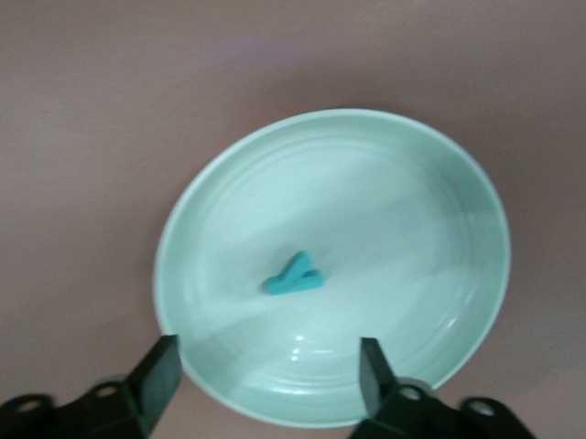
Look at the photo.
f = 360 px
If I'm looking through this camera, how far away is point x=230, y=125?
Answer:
18.8 cm
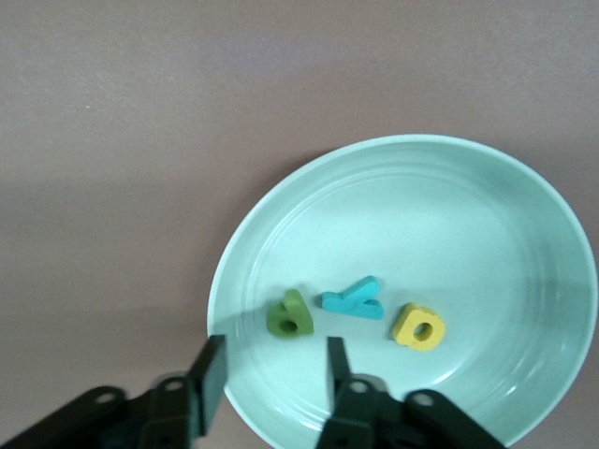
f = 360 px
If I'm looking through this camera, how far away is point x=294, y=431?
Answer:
21.4 cm
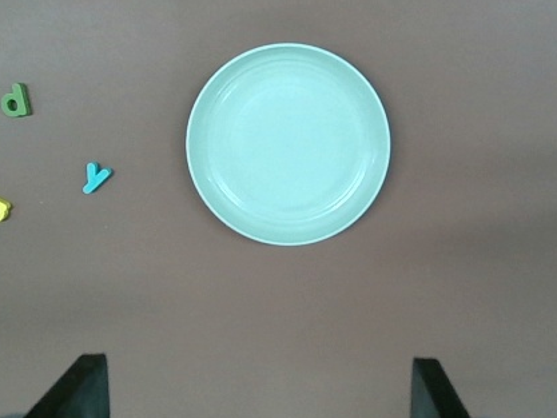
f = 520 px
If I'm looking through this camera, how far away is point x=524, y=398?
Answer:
58.9 cm
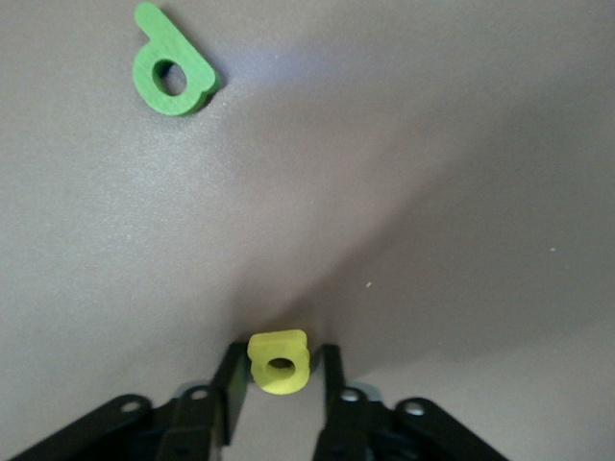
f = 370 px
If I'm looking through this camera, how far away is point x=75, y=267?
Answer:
14.9 cm
